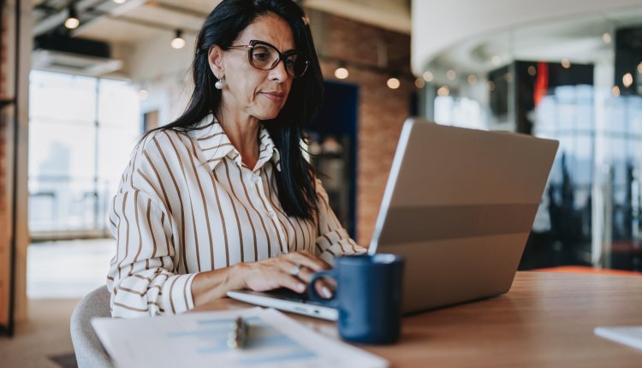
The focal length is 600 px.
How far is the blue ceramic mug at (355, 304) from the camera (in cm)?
75.6
